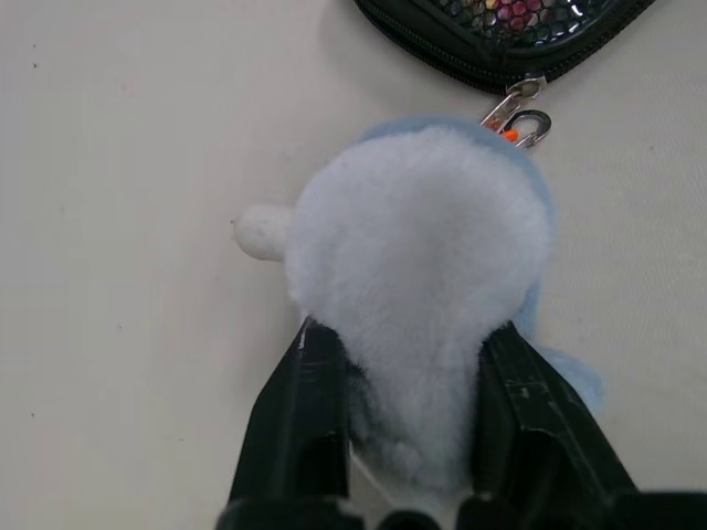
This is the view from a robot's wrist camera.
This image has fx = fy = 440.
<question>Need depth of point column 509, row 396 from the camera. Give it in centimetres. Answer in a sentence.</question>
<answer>The camera is separated from point column 509, row 396 by 6.5 cm.</answer>
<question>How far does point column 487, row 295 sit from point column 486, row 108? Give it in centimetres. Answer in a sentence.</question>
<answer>The Euclidean distance from point column 486, row 108 to point column 487, row 295 measures 7.3 cm.</answer>
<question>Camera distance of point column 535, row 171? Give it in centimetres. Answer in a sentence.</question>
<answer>The distance between the camera and point column 535, row 171 comes out to 8.7 cm.</answer>
